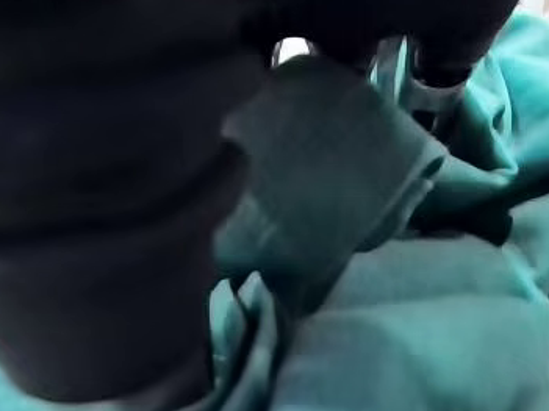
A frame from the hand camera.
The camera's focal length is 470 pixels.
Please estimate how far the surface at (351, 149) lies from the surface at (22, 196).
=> 5.2 cm
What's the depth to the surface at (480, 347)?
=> 8.7 cm
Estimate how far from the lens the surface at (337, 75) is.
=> 8.3 cm
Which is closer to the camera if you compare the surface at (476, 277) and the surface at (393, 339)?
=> the surface at (393, 339)
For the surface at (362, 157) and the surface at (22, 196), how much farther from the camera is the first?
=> 2.9 cm
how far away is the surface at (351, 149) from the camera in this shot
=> 8.5 cm
